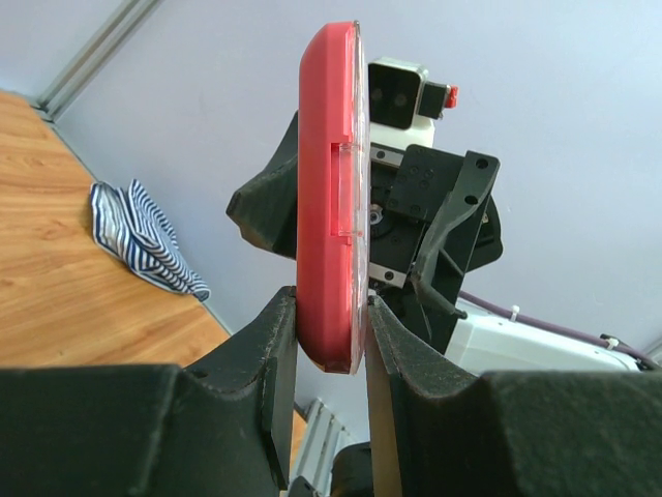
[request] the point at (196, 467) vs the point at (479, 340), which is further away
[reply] The point at (479, 340).
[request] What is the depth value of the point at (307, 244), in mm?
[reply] 126 millimetres.
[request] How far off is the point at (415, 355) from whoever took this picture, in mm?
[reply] 88 millimetres.
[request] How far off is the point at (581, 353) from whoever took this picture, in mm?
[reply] 353 millimetres.
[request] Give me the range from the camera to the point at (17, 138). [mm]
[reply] 563 millimetres.
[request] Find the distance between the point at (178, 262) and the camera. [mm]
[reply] 591 millimetres.
